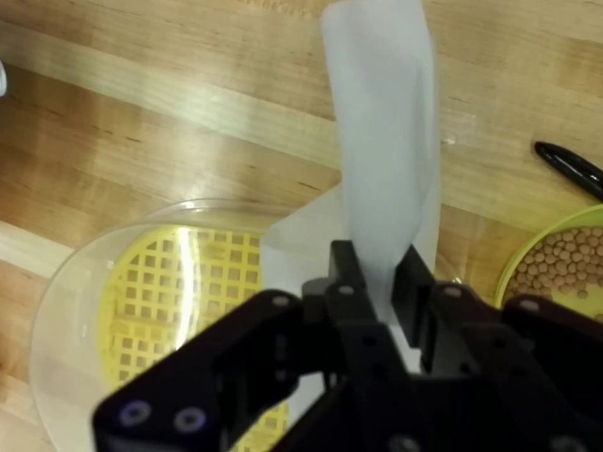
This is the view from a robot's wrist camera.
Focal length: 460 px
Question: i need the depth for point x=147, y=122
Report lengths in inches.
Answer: 11.5

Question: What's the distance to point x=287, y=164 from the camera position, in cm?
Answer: 28.1

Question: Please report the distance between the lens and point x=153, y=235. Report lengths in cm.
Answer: 28.0

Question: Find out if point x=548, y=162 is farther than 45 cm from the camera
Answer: no

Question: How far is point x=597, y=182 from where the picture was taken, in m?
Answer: 0.246

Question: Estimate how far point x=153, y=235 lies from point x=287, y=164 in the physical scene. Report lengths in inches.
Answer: 3.6

